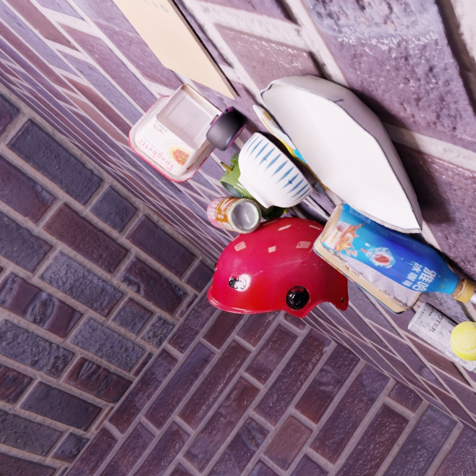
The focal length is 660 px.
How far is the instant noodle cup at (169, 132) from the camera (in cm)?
99.9
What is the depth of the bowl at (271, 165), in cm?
93.9
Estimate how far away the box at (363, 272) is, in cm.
95.4
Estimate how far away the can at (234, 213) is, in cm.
112.9
